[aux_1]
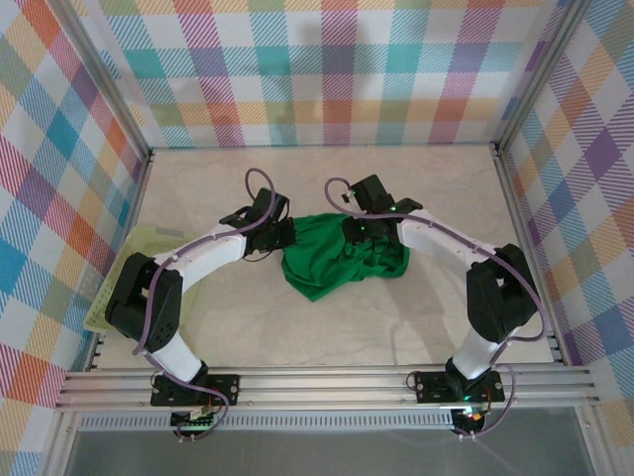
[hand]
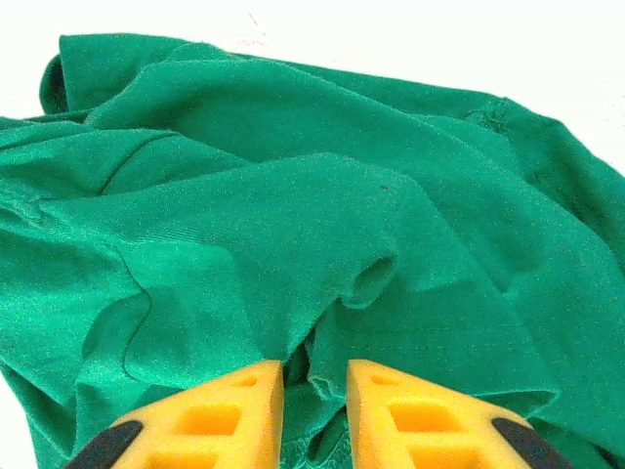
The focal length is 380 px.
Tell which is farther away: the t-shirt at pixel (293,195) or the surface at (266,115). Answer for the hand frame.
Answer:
the surface at (266,115)
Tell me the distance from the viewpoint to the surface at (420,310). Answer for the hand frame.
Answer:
~117 mm
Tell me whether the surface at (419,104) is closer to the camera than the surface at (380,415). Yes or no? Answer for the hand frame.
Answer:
no
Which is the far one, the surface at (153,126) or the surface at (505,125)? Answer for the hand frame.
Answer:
the surface at (505,125)
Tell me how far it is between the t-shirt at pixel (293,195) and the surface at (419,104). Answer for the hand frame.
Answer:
~117 mm
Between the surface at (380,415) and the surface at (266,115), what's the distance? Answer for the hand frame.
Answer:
~124 mm
